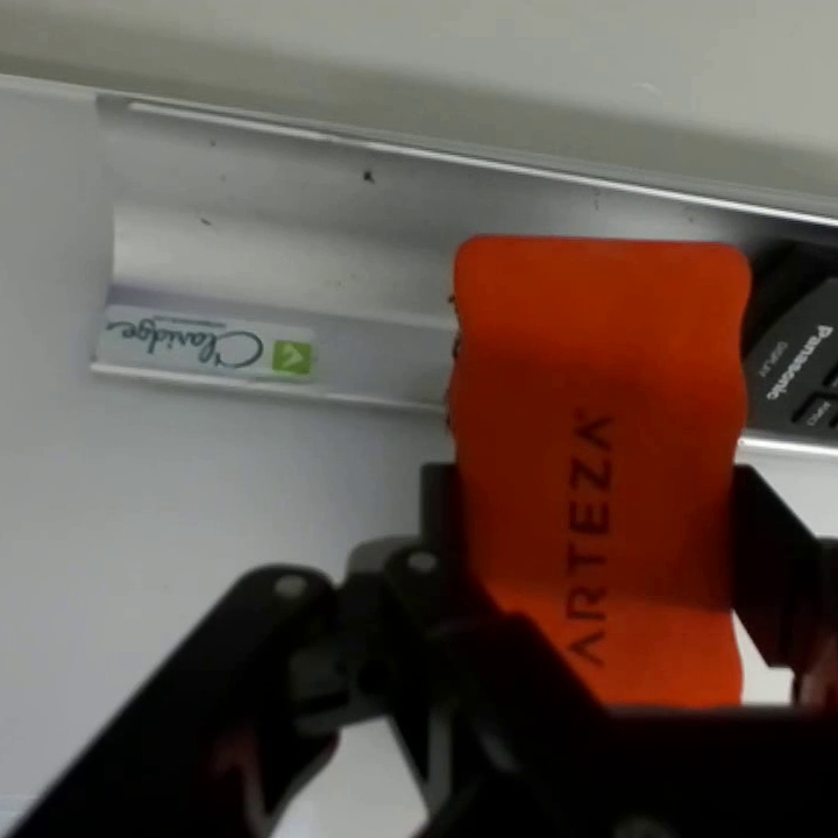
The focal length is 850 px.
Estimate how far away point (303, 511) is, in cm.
23.1
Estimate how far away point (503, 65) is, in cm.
19.6
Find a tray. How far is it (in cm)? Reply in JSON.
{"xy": [258, 255], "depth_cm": 20.6}
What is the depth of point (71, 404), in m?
0.214
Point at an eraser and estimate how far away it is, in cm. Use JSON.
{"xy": [603, 383], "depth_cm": 15.7}
